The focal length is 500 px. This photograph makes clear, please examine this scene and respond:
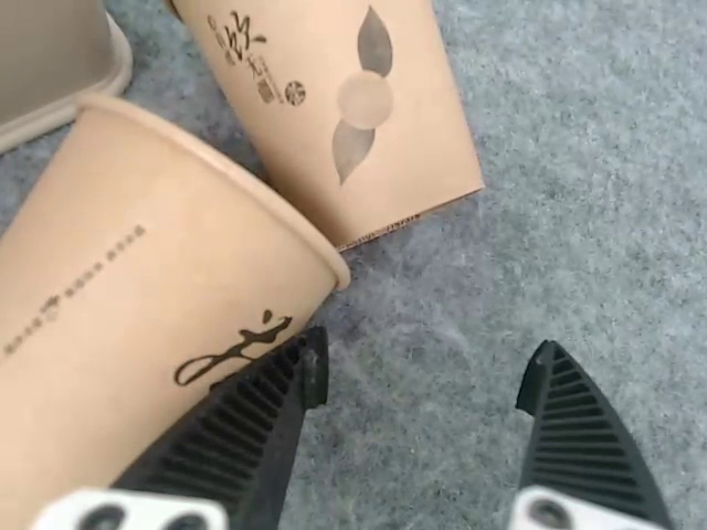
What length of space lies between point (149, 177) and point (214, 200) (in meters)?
0.012

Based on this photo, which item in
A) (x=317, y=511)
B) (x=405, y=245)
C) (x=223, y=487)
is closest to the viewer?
(x=223, y=487)

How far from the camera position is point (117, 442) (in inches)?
3.69

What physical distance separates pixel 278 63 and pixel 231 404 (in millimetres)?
78

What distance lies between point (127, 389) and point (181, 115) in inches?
3.94

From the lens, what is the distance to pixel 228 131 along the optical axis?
6.43 inches

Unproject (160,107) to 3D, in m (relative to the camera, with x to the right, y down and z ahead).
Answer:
(-0.065, -0.051, 0.160)

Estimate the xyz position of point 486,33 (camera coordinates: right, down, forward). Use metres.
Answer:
(0.049, -0.094, 0.203)

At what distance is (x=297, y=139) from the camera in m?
0.121

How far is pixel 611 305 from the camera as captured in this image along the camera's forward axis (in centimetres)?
18.8

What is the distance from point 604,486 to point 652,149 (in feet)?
0.570

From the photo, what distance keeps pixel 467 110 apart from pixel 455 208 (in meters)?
0.041

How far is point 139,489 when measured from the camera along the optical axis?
0.076 m

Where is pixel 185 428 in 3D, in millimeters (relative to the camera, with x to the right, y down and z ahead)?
(-32, 29, 88)

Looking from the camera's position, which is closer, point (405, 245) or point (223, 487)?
point (223, 487)

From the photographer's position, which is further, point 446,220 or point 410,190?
point 446,220

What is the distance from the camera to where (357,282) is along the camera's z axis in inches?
6.46

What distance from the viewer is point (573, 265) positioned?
18.8cm

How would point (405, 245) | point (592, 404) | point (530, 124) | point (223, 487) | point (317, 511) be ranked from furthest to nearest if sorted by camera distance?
point (530, 124) → point (405, 245) → point (317, 511) → point (592, 404) → point (223, 487)

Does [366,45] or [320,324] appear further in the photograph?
[320,324]

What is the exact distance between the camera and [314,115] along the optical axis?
0.387ft

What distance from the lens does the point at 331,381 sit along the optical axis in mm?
155
